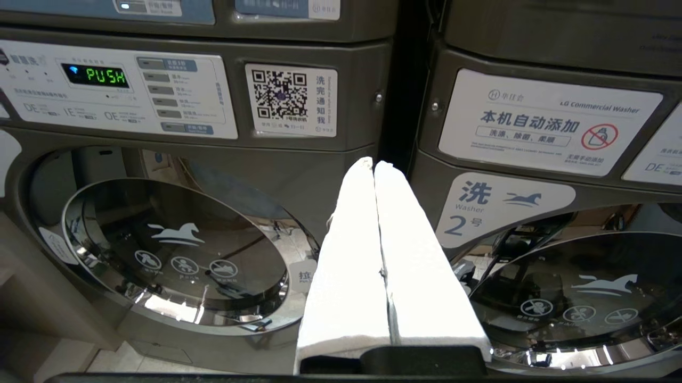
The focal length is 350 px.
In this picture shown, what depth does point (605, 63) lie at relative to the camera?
32.0 centimetres

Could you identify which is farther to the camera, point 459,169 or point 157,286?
point 157,286

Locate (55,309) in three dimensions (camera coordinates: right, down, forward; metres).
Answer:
(-0.762, 0.311, 0.925)

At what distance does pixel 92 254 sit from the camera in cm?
69.2

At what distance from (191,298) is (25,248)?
1.187 ft

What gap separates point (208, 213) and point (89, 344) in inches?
33.96

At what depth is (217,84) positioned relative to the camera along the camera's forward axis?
15.02 inches

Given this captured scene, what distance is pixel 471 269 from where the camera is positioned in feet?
1.868

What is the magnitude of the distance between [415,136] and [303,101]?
0.153 metres

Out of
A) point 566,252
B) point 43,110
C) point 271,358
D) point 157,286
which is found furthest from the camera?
point 271,358

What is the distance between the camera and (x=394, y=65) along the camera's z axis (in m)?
0.411

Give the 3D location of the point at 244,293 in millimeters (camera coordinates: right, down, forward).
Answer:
(-199, 204, 715)

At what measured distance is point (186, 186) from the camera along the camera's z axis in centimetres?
51.7

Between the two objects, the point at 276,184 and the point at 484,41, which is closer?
the point at 484,41

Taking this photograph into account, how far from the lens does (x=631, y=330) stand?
2.158 feet

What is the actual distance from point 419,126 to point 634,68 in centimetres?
21.0

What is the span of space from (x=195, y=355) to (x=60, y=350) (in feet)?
1.485

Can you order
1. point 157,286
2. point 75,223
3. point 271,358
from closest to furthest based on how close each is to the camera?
point 75,223 → point 157,286 → point 271,358

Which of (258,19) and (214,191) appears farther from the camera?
(214,191)

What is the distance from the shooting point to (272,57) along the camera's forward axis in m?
0.361

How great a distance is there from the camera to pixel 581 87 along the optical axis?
0.339 metres

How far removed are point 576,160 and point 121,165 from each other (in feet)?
1.948

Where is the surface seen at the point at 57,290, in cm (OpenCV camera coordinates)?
(-69.6, 23.9, 85.0)
